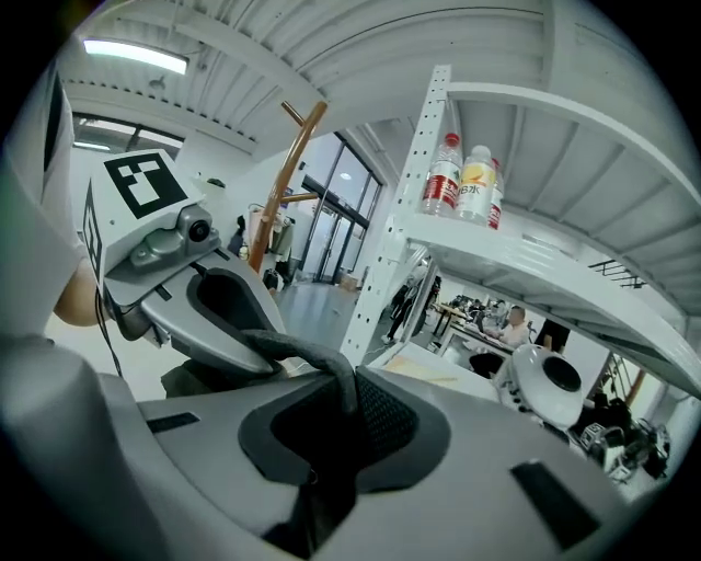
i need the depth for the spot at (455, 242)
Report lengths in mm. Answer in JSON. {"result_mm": 242}
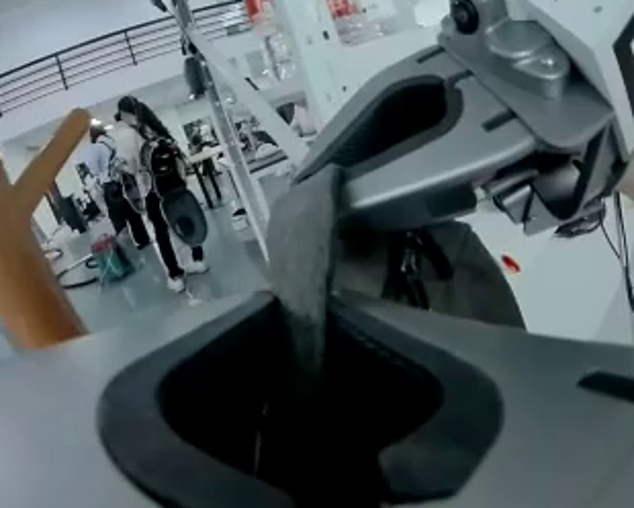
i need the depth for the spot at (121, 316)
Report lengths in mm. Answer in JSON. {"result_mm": 2318}
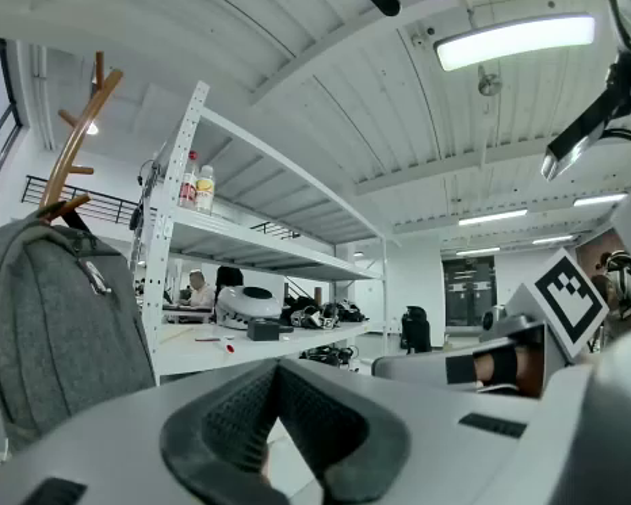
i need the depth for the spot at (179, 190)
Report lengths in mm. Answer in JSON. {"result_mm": 504}
